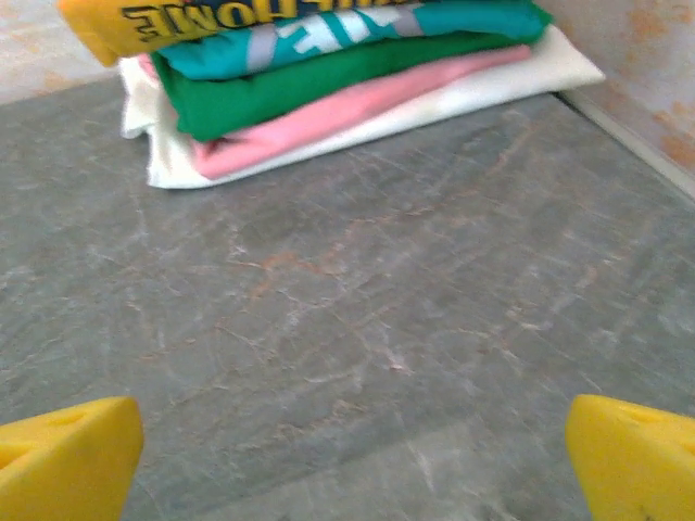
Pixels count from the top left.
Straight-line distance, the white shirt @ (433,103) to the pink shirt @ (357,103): 5 centimetres.
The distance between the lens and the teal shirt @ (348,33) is 23 centimetres.
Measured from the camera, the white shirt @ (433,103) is 27 centimetres away.
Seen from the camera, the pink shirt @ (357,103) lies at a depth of 25 centimetres.
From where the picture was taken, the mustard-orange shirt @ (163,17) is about 22 centimetres away.
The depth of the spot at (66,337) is 20 centimetres.
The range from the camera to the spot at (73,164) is 29 centimetres.
